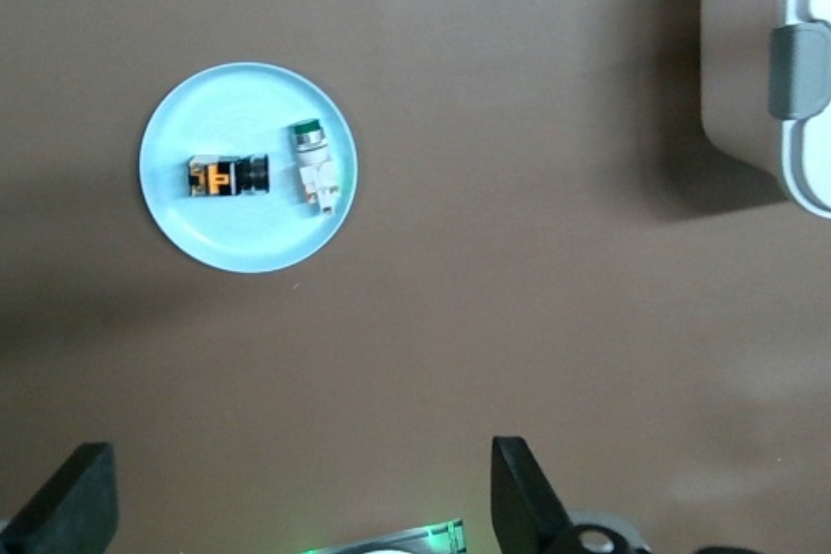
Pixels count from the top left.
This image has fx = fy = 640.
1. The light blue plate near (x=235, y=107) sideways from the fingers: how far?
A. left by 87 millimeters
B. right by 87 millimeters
A
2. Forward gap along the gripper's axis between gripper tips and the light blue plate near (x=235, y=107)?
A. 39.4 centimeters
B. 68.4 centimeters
A
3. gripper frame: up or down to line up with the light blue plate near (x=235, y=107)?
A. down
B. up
B
